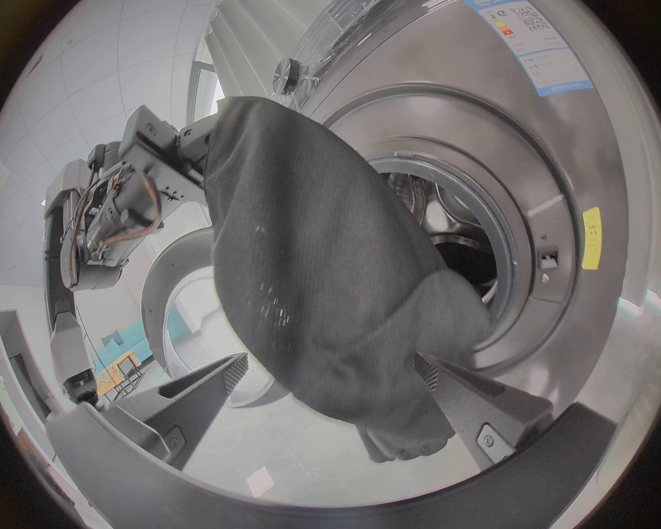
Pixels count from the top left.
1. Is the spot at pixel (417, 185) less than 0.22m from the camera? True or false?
false
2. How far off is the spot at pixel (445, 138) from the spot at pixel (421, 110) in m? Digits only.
0.04
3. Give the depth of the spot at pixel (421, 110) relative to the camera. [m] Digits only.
0.12
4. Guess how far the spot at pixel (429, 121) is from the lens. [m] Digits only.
0.13
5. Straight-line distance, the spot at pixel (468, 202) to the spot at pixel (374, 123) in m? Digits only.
0.13
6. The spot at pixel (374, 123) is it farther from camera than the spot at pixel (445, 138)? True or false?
true
